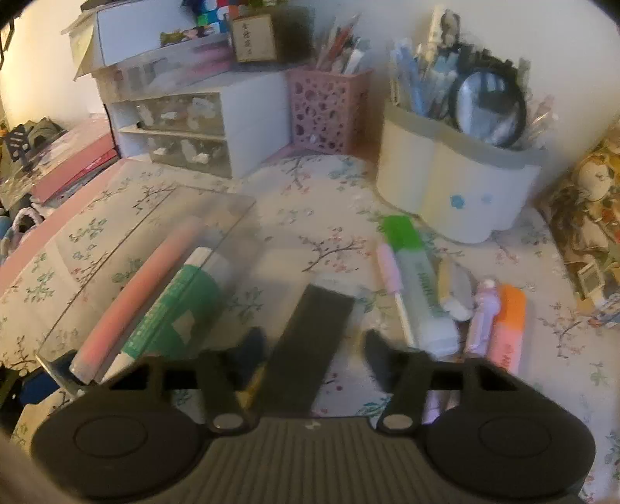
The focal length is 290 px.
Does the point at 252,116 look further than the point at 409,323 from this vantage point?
Yes

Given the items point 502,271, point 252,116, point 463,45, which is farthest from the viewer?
point 252,116

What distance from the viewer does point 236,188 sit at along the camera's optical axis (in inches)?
10.14

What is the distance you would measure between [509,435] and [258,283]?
0.552ft

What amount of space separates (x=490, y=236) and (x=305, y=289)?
172mm

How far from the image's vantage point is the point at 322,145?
12.23 inches

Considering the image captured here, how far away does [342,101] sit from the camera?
0.850 feet

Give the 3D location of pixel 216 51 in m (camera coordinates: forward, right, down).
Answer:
(0.239, -0.105, -0.240)

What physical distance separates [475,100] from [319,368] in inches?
7.92

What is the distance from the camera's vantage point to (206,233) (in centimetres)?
19.1

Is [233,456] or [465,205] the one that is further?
[465,205]

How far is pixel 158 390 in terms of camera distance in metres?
0.06

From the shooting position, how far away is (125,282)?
0.19 meters

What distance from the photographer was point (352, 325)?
0.555ft

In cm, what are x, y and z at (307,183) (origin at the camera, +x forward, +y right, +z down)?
(26.5, -0.4, -8.0)

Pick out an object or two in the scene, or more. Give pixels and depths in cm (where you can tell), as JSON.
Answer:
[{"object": "picture book", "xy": [585, 217]}, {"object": "flat dark grey case", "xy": [310, 341], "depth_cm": 15.6}]

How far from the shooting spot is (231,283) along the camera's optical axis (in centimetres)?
18.2

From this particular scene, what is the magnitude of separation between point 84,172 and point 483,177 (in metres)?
0.66
